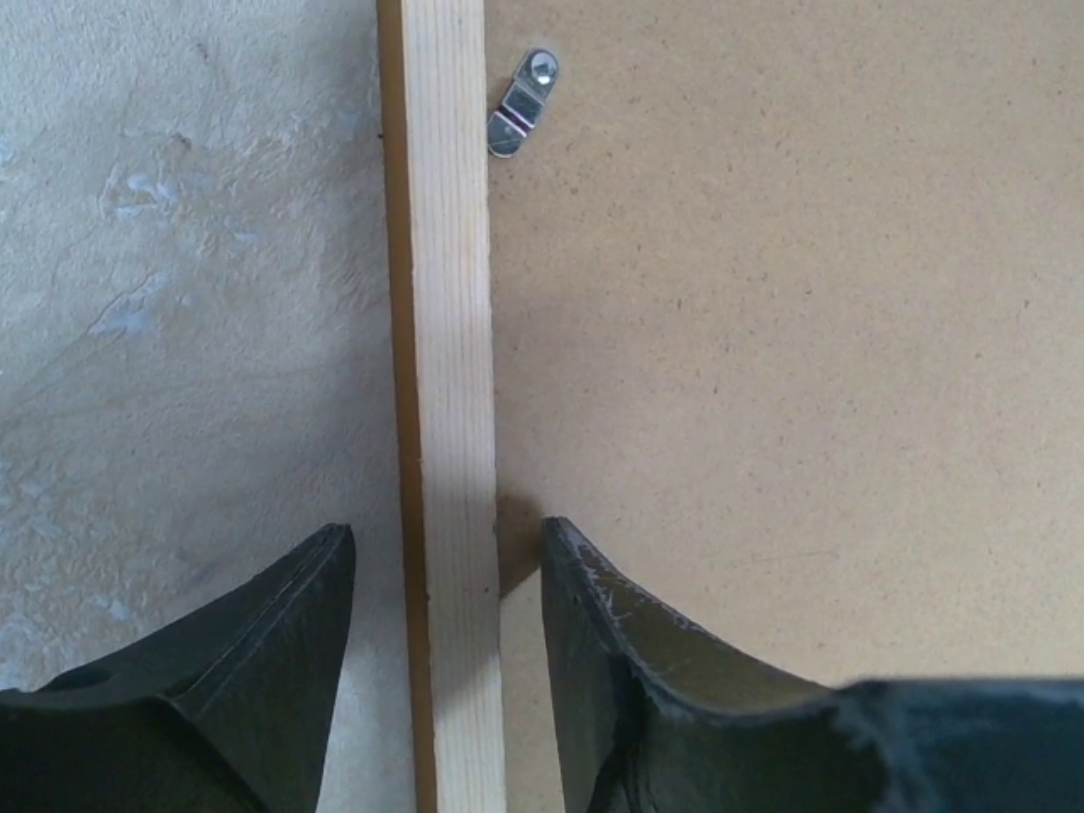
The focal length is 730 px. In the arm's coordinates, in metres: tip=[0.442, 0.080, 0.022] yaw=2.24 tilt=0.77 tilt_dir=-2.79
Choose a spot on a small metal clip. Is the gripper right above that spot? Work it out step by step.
Small metal clip: at (525, 97)
Spot straight below the gripper: (447, 536)
Gap right in the picture ≈ 0.015 m
Gap up in the picture ≈ 0.086 m
Picture right, in the arm's axes = (cos(yaw), sin(yaw)) = (cos(2.24), sin(2.24)) = (-0.620, 0.784)
Picture up, in the arm's axes = (-sin(yaw), cos(yaw)) = (-0.784, -0.620)
Move = gap right × picture right + gap up × picture up = 0.015 × (-0.620, 0.784) + 0.086 × (-0.784, -0.620) = (-0.077, -0.042) m
Goal = tip + move = (0.442, 0.080) + (-0.077, -0.042) = (0.365, 0.038) m
Length of the move = √((-0.077)² + (-0.042)²) = 0.088 m
Lined up (within 0.02 m)? 0.088 ≥ 0.02, so no
